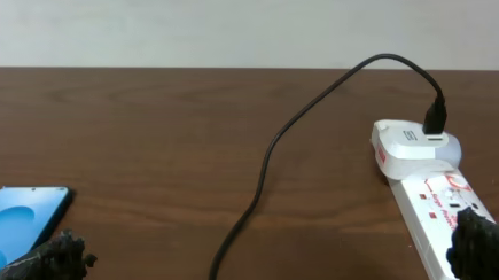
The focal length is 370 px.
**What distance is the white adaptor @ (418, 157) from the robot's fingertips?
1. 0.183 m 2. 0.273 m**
2.

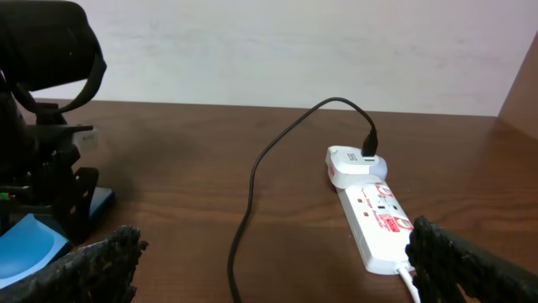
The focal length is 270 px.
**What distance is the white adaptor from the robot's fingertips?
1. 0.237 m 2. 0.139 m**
1.

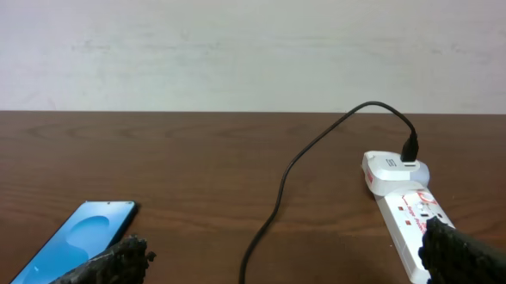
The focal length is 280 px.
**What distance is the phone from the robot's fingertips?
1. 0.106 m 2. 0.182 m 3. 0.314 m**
3.

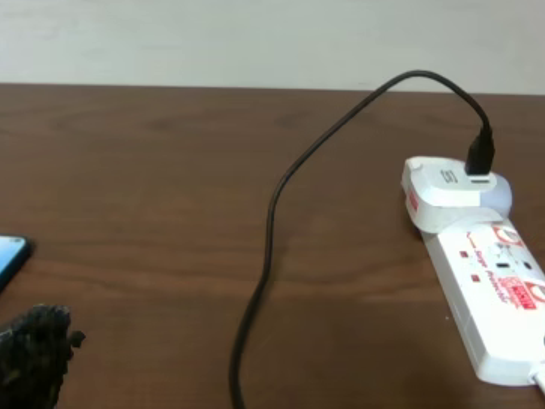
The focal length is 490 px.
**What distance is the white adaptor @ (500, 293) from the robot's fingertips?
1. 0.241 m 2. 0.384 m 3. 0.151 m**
1.

